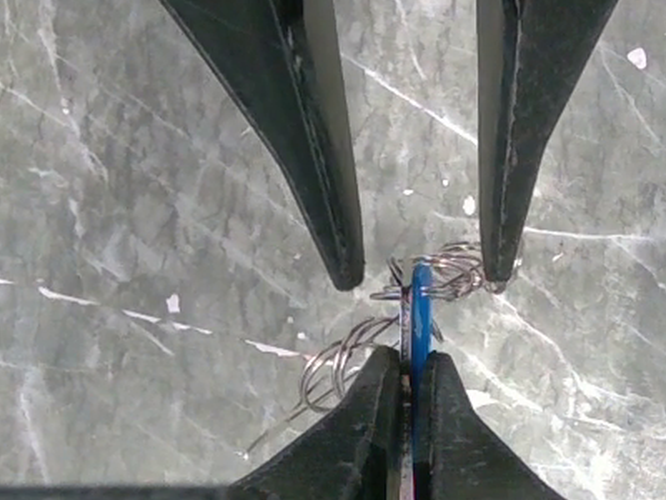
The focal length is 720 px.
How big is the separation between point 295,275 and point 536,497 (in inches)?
10.38

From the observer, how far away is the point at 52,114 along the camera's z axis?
1.187ft

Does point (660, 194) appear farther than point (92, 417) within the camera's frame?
No

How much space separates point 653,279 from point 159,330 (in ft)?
0.742

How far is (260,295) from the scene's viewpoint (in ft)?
1.100

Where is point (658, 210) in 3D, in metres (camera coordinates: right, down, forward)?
(0.149, -0.018, 0.312)

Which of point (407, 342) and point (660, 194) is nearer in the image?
point (407, 342)

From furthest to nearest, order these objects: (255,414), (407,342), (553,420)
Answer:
1. (255,414)
2. (553,420)
3. (407,342)

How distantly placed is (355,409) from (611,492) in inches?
9.50

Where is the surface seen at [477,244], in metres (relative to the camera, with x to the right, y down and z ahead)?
(0.066, -0.003, 0.323)

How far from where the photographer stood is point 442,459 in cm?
8.7

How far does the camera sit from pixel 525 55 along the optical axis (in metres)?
0.106

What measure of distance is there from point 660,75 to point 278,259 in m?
0.197

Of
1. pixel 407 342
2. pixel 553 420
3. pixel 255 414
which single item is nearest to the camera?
pixel 407 342

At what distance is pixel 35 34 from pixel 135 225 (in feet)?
0.345

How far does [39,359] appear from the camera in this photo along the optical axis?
1.140 feet

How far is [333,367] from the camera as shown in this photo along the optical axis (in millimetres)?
326

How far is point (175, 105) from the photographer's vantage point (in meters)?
0.353

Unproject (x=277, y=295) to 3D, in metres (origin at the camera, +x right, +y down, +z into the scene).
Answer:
(-0.024, 0.021, 0.334)

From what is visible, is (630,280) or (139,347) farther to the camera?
(139,347)

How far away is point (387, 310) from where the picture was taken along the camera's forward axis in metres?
0.326

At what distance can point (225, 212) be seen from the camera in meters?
0.343

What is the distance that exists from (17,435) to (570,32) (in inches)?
12.60
